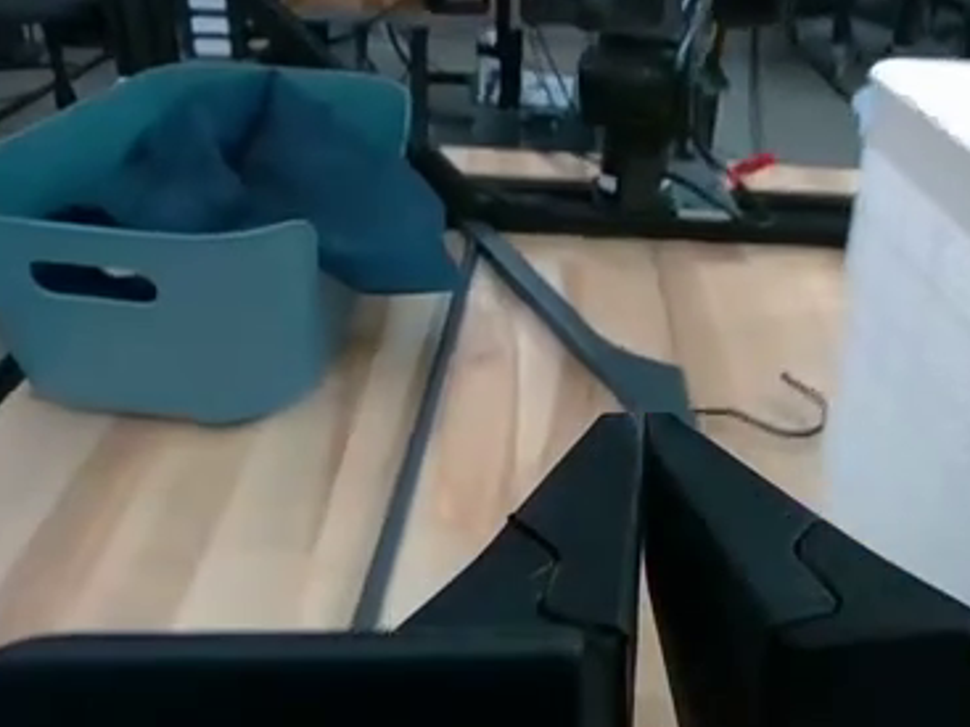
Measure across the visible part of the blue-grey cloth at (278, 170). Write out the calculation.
Actual size ≈ 16.6 cm
Edge pixels: (144, 133), (442, 215)
Size in pixels = √((442 - 144)² + (215 - 133)²) = 309 px
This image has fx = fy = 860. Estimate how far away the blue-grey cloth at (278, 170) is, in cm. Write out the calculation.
Distance = focal length · actual size / size in pixels = 860 · 16.6 / 309 = 46.2 cm
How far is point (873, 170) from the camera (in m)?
0.312
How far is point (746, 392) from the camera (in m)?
0.510
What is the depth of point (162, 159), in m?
0.450
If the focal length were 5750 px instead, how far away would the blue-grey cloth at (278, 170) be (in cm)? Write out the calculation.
Distance = focal length · actual size / size in pixels = 5750 · 16.6 / 309 = 308.9 cm
